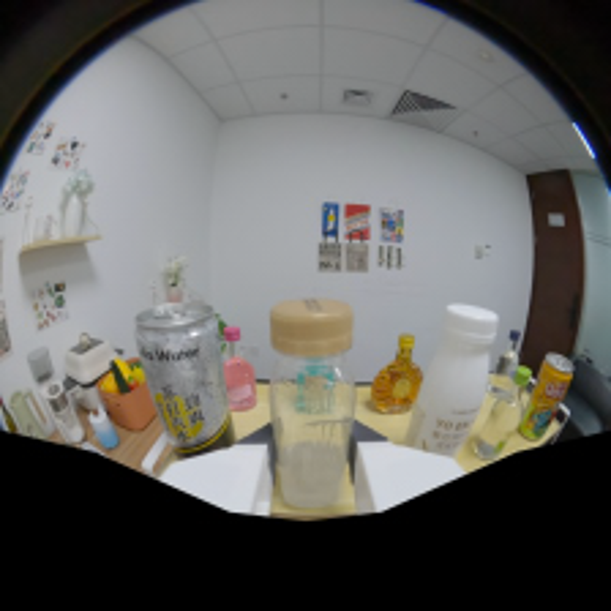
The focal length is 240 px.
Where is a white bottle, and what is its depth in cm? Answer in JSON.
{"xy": [454, 385], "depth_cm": 12.1}
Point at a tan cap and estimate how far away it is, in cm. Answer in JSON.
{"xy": [304, 328], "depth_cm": 9.1}
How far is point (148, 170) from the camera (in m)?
0.909
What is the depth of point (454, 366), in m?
0.123
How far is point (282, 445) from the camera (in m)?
0.104
